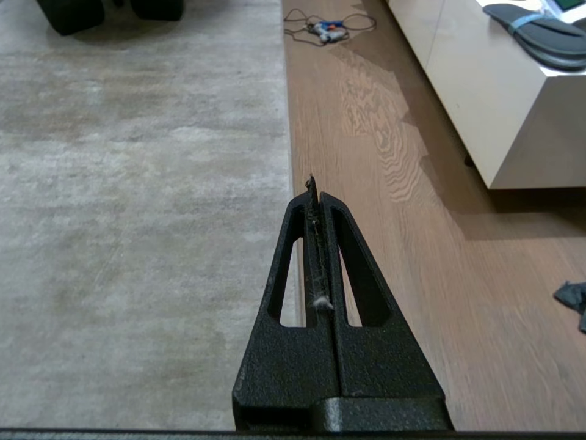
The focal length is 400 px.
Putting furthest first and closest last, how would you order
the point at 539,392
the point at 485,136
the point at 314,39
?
the point at 314,39
the point at 485,136
the point at 539,392

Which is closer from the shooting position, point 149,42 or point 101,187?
point 101,187

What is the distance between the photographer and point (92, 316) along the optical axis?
32.94 inches

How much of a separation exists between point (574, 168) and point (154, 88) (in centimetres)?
131.8

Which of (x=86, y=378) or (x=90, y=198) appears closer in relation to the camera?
(x=86, y=378)

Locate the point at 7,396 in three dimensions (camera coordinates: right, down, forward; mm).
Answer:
(-550, 339, 730)

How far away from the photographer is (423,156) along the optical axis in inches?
47.76

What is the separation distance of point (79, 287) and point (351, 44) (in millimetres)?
1414

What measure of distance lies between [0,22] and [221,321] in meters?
1.92

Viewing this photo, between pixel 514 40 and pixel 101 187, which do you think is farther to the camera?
pixel 101 187

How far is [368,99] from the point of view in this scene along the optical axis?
141.9 cm

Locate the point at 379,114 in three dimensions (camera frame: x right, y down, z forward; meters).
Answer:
(0.292, -0.358, 1.358)

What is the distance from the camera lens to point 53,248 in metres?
0.95

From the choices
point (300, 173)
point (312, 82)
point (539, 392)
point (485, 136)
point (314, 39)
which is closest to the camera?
point (539, 392)

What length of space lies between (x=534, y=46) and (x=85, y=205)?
1.10 metres

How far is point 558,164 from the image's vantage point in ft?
3.00

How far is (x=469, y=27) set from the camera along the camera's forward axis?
1.02 meters

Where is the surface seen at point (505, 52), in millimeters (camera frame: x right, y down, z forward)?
(461, -364, 869)

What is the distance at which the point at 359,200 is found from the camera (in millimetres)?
1081

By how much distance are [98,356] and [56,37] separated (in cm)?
155.3

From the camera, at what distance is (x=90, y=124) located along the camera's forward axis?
4.222 feet

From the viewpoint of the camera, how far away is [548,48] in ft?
2.48

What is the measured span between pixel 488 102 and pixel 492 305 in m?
0.47
